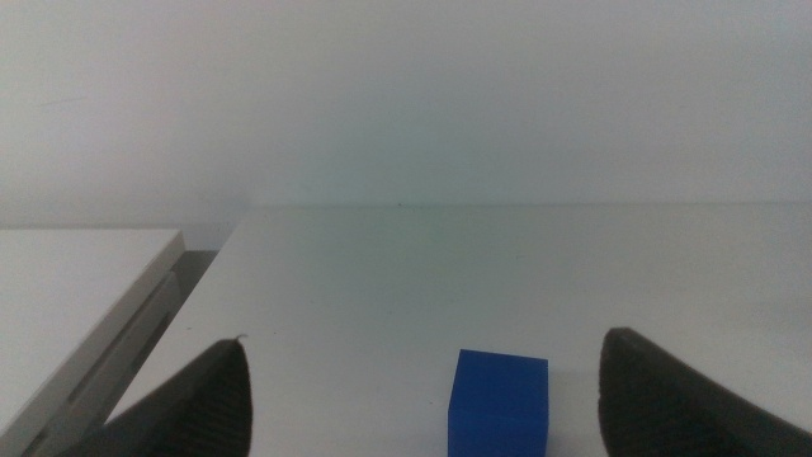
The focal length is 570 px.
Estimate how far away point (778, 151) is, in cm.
59.6
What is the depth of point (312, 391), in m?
0.381
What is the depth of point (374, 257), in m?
0.542
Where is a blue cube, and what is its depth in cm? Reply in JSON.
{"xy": [500, 405], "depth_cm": 29.2}
